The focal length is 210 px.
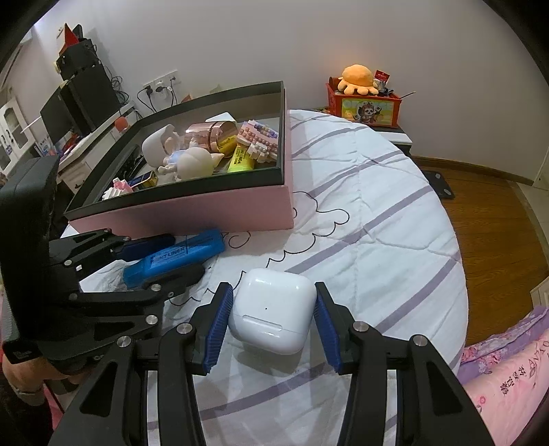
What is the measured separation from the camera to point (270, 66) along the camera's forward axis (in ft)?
2.658

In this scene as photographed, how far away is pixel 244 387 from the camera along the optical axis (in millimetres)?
105

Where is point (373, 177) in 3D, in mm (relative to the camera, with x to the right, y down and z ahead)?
(102, -57, 186)

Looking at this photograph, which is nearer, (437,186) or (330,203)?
(330,203)

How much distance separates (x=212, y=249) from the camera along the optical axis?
16.4 centimetres

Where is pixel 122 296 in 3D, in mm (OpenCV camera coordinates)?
(-93, 38, 106)

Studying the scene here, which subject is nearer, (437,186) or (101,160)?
(101,160)

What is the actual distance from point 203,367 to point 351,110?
1005mm

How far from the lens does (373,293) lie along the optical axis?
126mm

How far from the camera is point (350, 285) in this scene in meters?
0.133

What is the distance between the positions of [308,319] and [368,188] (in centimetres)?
13.7

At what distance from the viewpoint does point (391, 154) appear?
202mm

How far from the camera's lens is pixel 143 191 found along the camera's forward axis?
0.474ft

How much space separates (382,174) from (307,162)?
80 millimetres

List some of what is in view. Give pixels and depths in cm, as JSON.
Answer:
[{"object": "white earbud case", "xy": [273, 314], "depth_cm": 9.8}]

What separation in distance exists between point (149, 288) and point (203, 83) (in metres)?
1.185

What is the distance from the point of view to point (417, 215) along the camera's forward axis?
0.501 feet

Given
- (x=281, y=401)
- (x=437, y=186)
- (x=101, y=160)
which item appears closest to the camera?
(x=281, y=401)
